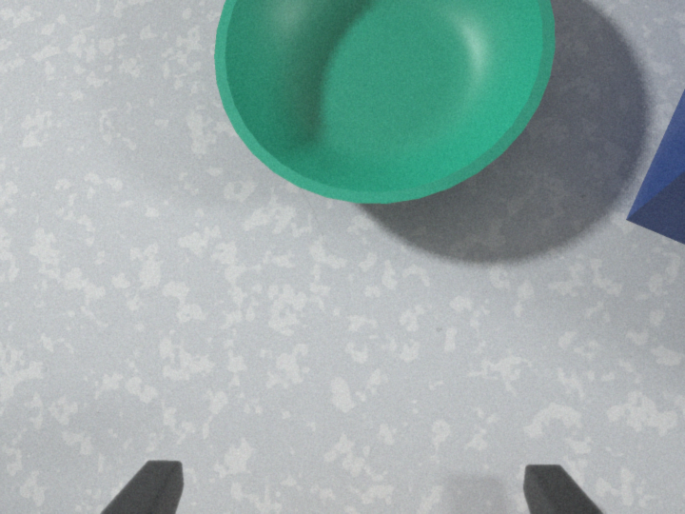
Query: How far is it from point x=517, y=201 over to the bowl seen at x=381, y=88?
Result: 5.0 cm
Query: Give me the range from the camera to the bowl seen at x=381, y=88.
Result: 18.3 cm
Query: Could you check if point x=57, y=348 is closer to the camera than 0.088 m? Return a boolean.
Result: false
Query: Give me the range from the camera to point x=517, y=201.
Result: 17.6 cm
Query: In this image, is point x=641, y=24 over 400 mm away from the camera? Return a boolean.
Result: false
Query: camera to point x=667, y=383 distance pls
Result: 16.1 cm
